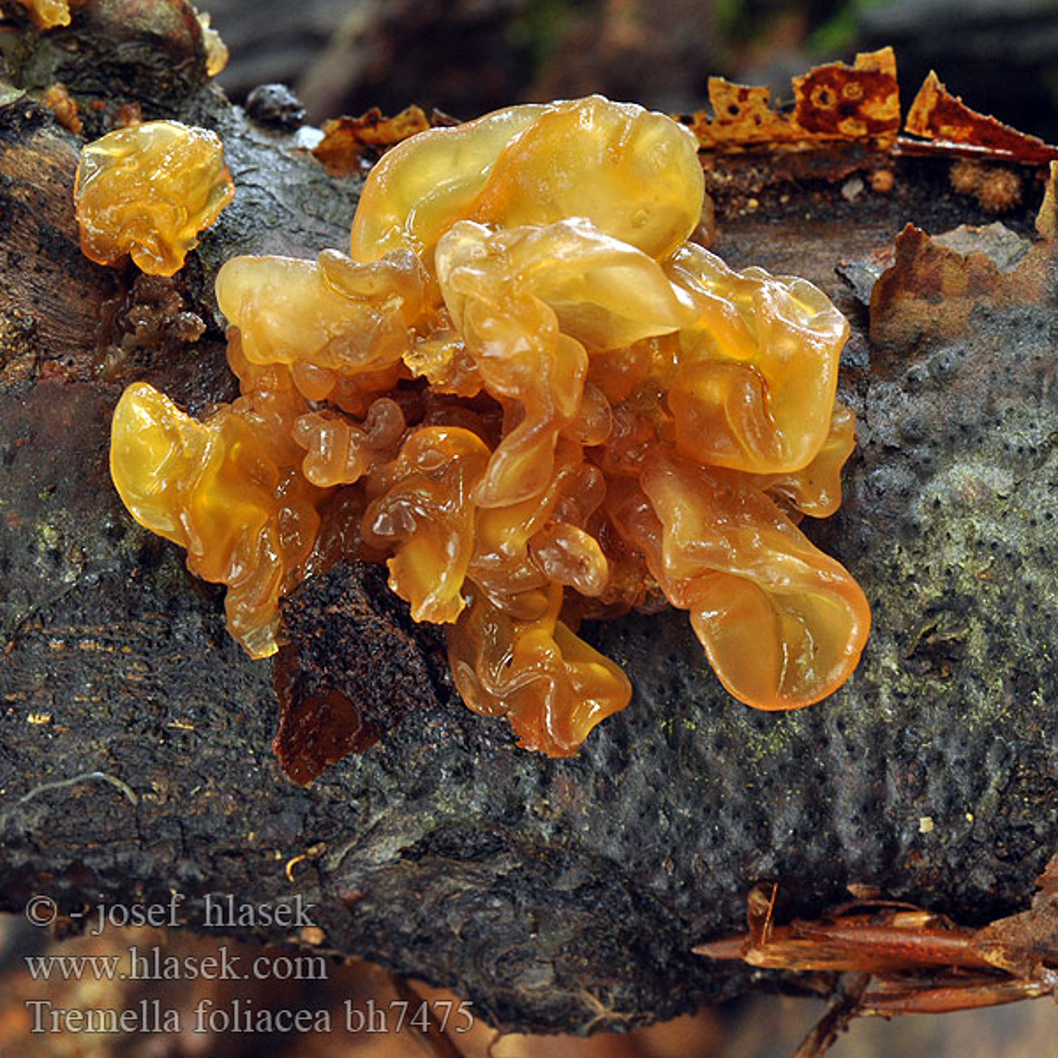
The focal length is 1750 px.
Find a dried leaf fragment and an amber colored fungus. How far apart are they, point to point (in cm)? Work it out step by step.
Dried leaf fragment: pixel (812, 110), depth ≈ 13.7 cm
Amber colored fungus: pixel (524, 420), depth ≈ 10.8 cm
Gap across the image ≈ 3.4 cm
Depth gap = 13.7 - 10.8 = 2.9 cm
Distance = √(gap across the image² + depth gap²) = √(3.4² + 2.9²) = 4.5 cm
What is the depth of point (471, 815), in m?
0.123
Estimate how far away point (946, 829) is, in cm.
12.2
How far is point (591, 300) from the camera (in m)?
0.107
